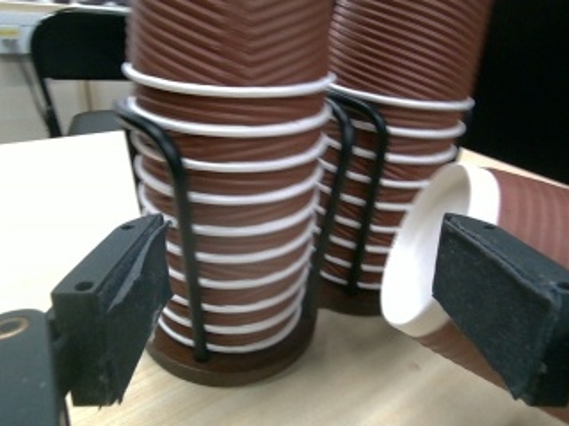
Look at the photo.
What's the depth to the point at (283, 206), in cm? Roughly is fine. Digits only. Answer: 17
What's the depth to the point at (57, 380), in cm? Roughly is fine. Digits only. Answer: 5
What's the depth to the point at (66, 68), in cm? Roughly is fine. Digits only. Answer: 92
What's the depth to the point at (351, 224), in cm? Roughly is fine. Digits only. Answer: 23
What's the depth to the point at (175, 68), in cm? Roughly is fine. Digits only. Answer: 13
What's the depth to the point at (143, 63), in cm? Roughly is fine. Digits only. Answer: 14
